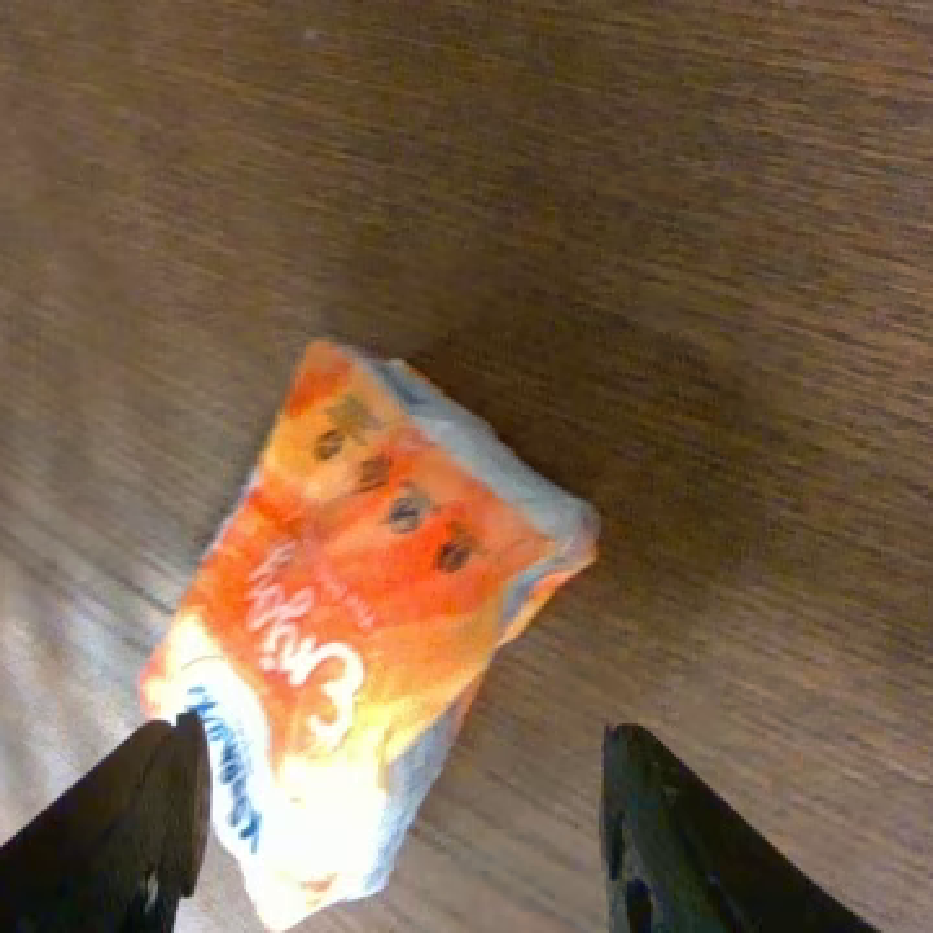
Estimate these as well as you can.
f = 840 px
With a tolerance of 0.029 m, is the gripper pointed at the orange packet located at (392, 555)? Reply YES or NO.
YES
Going 0.01 m along the direction the fingers point: short of the orange packet still? Reply YES or NO.
YES
